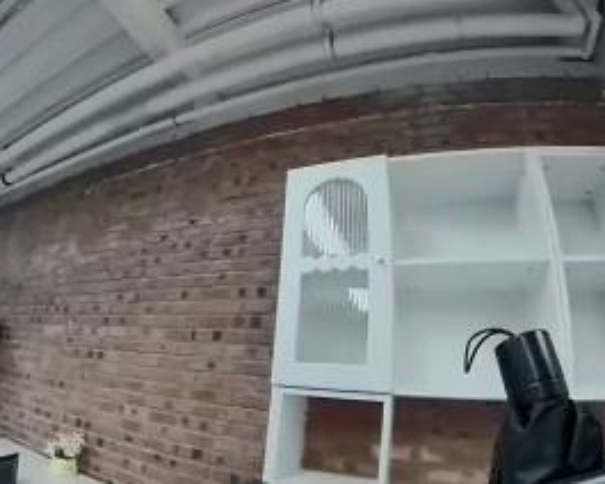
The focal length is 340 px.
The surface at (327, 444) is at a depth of 1.0 metres.
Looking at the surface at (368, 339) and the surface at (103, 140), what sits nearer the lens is the surface at (368, 339).
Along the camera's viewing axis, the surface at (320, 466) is 1.0 metres out.
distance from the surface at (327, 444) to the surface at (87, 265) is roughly 1.5 metres
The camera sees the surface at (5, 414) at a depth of 1.4 metres.
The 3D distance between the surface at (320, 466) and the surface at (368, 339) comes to 0.5 metres.
